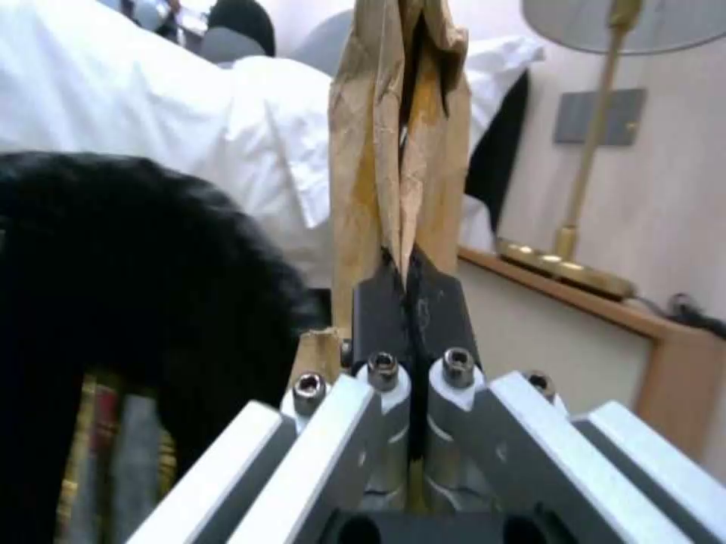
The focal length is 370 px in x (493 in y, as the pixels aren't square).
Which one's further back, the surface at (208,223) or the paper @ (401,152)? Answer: The surface at (208,223).
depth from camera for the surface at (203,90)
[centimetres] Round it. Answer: Approximately 49 centimeters.
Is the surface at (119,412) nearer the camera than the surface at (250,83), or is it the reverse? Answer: The surface at (119,412).
